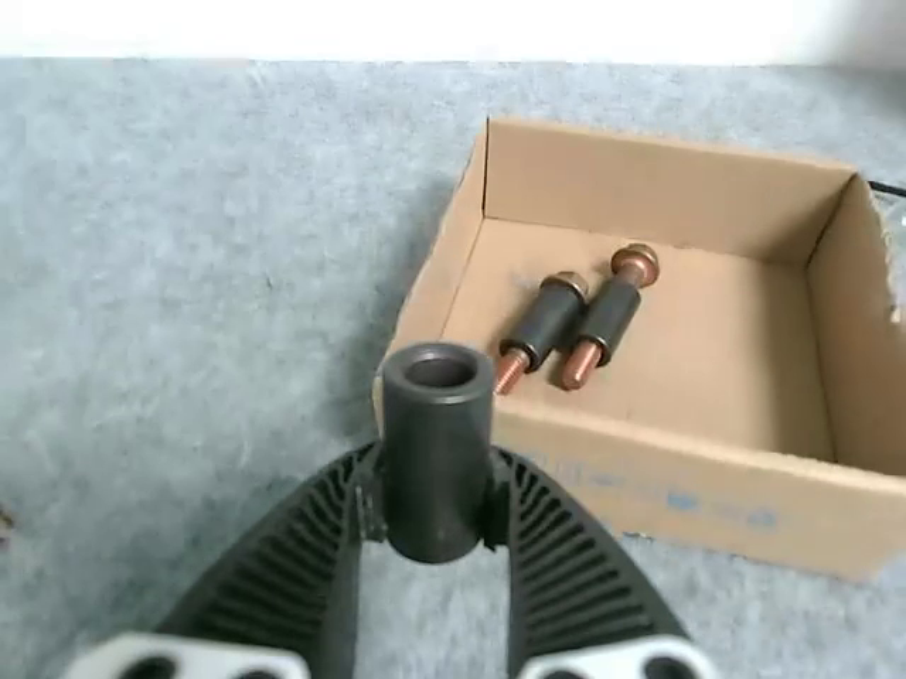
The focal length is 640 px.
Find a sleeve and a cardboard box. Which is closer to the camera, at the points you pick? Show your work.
Sleeve: pixel (435, 423), depth: about 10.3 cm
Cardboard box: pixel (667, 480), depth: about 17.4 cm
Depths: 10.3 < 17.4
Answer: sleeve
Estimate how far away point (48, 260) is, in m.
0.282
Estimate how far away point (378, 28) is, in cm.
40.4
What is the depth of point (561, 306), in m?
0.243
